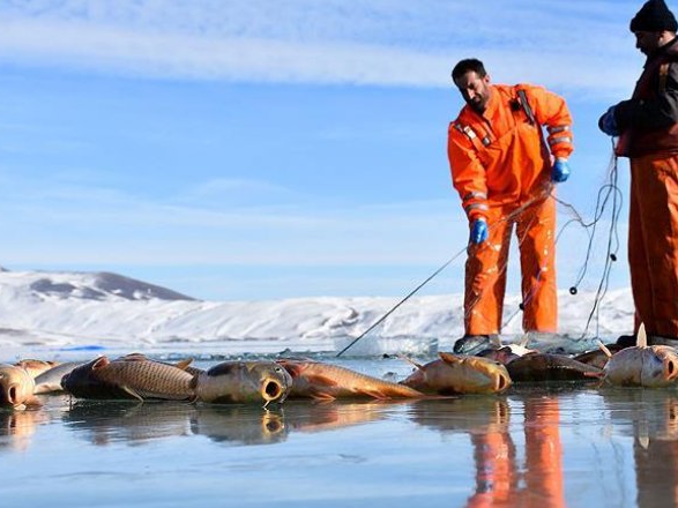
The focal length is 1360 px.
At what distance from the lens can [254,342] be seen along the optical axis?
36.6m

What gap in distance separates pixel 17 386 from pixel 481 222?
224 inches

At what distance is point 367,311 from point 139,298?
15576mm

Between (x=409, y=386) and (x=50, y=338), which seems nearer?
(x=409, y=386)

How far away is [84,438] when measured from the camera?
14.9ft

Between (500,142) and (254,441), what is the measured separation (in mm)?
7561

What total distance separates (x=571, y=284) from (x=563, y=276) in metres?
0.13

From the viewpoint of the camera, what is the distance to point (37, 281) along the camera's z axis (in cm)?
5773

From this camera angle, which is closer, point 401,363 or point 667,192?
point 667,192

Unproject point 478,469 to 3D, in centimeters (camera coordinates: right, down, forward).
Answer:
(33, 51, 321)

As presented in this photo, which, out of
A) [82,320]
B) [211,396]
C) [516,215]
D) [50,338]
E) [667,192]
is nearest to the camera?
[211,396]

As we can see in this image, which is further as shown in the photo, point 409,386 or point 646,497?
point 409,386

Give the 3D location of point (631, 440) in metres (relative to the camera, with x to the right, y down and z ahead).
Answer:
(0.81, 0.52, 3.72)

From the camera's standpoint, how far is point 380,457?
357 centimetres

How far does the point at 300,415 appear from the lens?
5274mm

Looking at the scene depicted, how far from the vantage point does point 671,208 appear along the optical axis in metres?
8.72

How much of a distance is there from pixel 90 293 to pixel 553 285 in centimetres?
4722

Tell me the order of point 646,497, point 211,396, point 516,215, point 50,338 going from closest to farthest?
point 646,497 < point 211,396 < point 516,215 < point 50,338

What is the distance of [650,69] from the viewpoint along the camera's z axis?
29.2 feet

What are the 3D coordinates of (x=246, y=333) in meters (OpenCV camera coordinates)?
(-3.05, 2.62, 45.12)

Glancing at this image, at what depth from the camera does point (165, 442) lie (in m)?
4.20

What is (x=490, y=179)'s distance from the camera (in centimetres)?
1157

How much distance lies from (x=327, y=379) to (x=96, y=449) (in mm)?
2087
